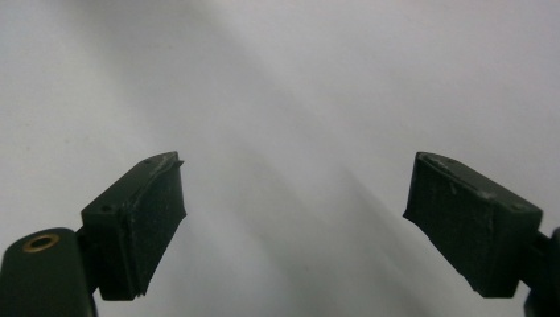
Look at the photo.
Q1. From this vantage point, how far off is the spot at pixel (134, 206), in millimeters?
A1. The camera is 67 mm from the spot at pixel (134, 206).

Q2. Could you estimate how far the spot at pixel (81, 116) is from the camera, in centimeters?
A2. Maybe 14.5 cm.

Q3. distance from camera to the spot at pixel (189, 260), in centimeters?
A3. The depth is 11.7 cm.

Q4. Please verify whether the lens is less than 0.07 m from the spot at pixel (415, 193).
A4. no

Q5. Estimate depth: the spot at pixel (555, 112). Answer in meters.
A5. Looks like 0.132 m.

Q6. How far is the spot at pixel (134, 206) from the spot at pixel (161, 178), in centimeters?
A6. 1.5 cm or so.

